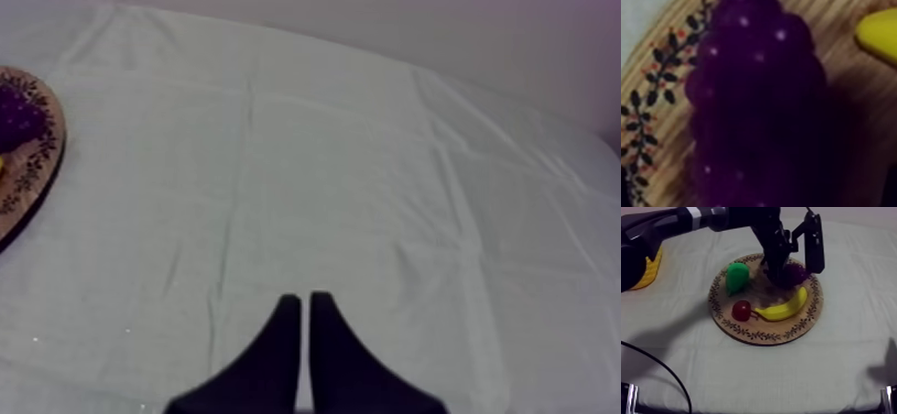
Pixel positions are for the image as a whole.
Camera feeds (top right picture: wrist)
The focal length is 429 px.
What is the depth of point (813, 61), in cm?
17.2
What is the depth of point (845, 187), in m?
0.203
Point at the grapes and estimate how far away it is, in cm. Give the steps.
Pixel: (756, 112)
Opposite edges: (689, 123), (826, 120)
Apparent span = sqrt((826 - 689)**2 + (123 - 120)**2) = 137 px
Real span ~ 5.6 cm
Distance from the camera = focal length * real span / apparent span = 429 * 5.6 / 137 = 17.5 cm
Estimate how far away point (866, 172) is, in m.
0.199
